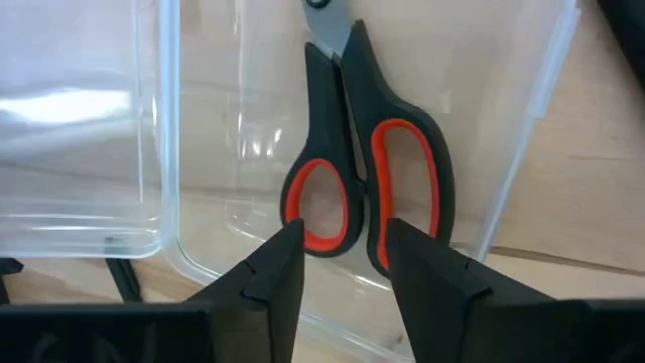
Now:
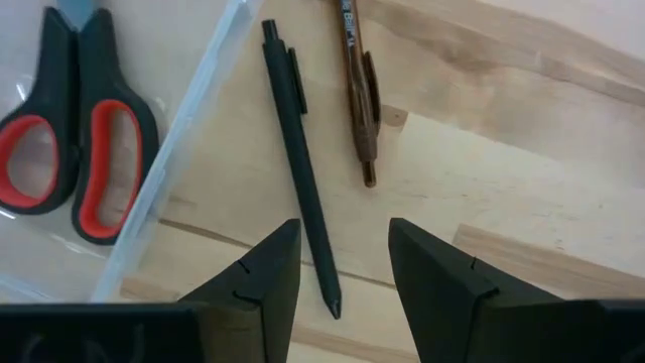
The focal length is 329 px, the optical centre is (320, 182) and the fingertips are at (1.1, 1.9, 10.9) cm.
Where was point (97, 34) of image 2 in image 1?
[356, 51]
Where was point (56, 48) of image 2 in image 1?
[321, 83]
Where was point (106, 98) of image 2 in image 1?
[383, 119]
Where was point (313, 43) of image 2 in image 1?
out of view
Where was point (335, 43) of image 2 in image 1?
out of view
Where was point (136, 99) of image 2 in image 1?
[414, 110]
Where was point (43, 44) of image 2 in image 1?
[308, 84]
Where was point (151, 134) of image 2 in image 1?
[441, 146]
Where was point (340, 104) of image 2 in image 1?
out of view
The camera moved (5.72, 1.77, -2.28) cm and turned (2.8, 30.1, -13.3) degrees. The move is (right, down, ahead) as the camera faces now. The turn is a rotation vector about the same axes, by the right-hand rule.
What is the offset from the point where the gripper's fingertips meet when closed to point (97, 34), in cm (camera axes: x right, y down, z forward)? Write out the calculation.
Same point in image 1: (356, 51)
Lens distortion: small
Corrected for the turn = (356, 51) rotated by (-2.8, -30.1, 13.3) degrees = (208, 54)
Shift in x = 208 - 97 = 111 px
Pixels from centre = 208 - 320 = -112 px
Depth = (focal length * move right - pixels from centre * move ahead) / shift = (329 * 5.72 - (-112) * (-2.28)) / 111 = (1881.88 - 255.36) / 111 = 1626.52 / 111 = 14.7 cm
Right of the camera ~ -10.2 cm
Down from the camera ~ -6.6 cm
Offset = (right, down, depth) - fingertips = (-10.2, -6.6, 14.7) - (1.1, 1.9, 10.9) = (-11.3, -8.5, 3.8) cm
Between the fingers? no
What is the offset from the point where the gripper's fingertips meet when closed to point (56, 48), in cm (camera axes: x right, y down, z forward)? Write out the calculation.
Same point in image 1: (321, 83)
Lens distortion: small
Corrected for the turn = (321, 83) rotated by (-2.8, -30.1, 13.3) degrees = (160, 70)
Shift in x = 160 - 56 = 104 px
Pixels from centre = 160 - 320 = -160 px
Depth = (focal length * move right - pixels from centre * move ahead) / shift = (329 * 5.72 - (-160) * (-2.28)) / 104 = (1881.88 - 364.8) / 104 = 1517.08 / 104 = 14.6 cm
Right of the camera ~ -11.9 cm
Down from the camera ~ -6.0 cm
Offset = (right, down, depth) - fingertips = (-11.9, -6.0, 14.6) - (1.1, 1.9, 10.9) = (-13.0, -7.9, 3.7) cm
Between the fingers? no
